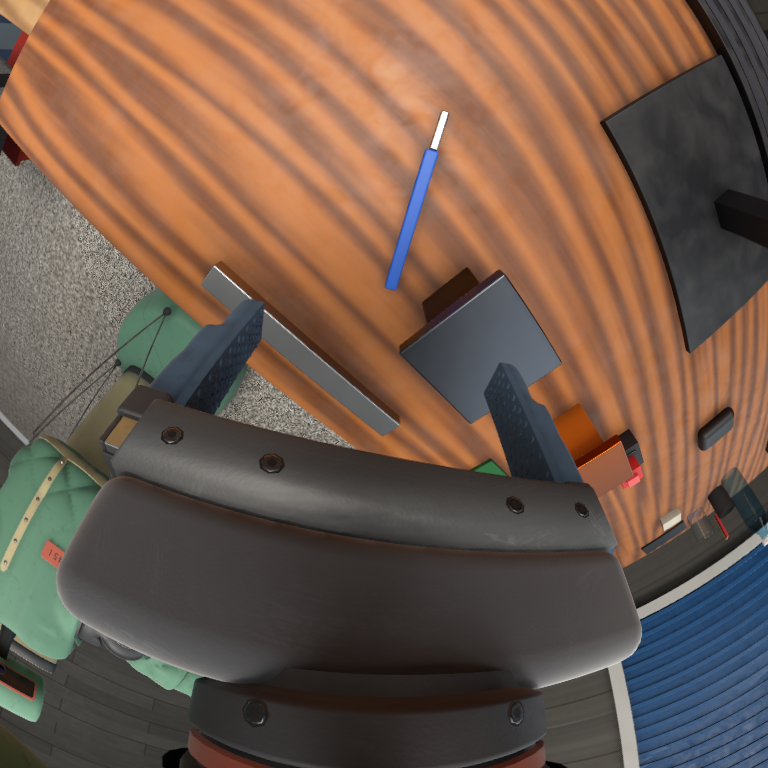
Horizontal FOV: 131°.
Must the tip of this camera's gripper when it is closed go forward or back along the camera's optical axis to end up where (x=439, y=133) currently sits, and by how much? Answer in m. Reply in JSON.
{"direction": "forward", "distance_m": 0.078}

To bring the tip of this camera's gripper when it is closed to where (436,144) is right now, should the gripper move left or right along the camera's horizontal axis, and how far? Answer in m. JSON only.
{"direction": "right", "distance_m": 0.046}

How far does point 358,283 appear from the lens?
12.74 inches

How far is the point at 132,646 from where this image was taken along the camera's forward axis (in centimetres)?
2.7

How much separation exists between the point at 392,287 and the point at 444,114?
0.17 metres

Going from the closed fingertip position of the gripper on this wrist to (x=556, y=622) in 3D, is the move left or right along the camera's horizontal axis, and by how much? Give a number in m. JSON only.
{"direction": "right", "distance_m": 0.031}

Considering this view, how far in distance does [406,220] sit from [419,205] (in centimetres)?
1.8

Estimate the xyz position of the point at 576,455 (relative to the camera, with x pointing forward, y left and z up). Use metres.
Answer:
(0.361, -0.237, -0.088)

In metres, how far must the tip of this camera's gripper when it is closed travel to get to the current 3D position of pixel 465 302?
0.10

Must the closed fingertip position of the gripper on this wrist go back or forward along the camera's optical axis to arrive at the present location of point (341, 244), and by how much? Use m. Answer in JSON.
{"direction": "forward", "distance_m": 0.149}

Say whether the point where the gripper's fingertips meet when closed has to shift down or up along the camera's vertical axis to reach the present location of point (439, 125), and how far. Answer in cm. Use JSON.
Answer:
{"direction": "up", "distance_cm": 20.5}

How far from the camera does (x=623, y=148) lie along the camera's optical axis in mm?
212

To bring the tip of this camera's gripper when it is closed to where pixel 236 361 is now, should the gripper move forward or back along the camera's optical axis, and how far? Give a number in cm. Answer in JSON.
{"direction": "back", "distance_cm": 3.6}

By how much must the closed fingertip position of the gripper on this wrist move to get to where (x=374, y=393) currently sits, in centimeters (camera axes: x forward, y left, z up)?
(25.0, 1.0, -2.7)

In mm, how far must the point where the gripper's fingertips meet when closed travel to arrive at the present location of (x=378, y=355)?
220

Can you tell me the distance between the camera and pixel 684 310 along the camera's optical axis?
304 mm

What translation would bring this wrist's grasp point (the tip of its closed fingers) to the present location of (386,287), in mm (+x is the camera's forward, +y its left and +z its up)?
(164, -3, 77)

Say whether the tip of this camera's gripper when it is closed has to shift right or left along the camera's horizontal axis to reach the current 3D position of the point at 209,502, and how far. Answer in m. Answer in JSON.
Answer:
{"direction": "left", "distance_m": 0.029}

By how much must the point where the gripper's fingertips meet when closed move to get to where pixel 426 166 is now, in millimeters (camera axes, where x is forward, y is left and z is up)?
(96, -38, 172)
